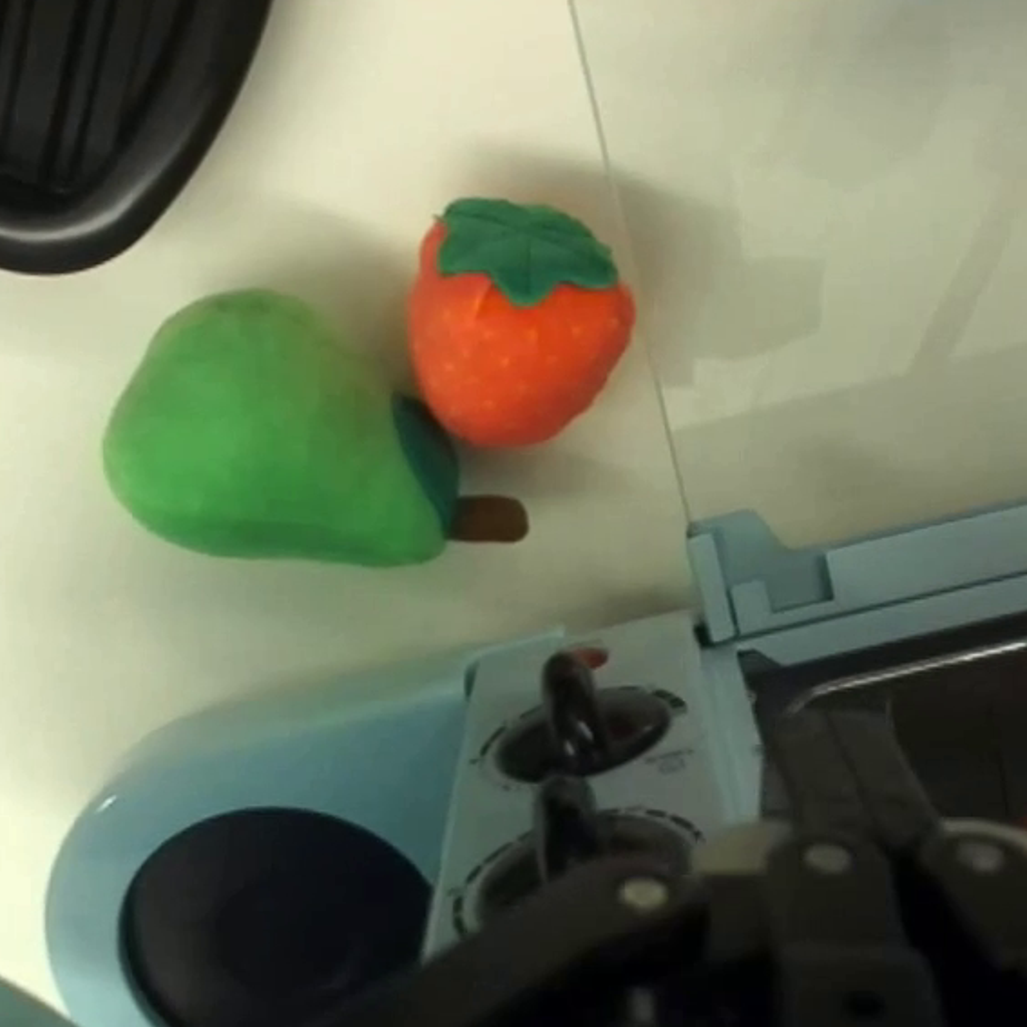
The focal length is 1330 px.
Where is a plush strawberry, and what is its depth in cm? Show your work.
Position in the image: (515, 305)
Endpoints: (520, 205), (520, 444)
Apparent size = 444 - 205 = 239 px
True size ≈ 5.3 cm
Distance from the camera = focal length · true size / apparent size = 1330 · 5.3 / 239 = 29.5 cm
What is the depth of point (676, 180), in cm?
32.0
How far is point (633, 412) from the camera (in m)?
0.342
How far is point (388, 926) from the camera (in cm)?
35.4
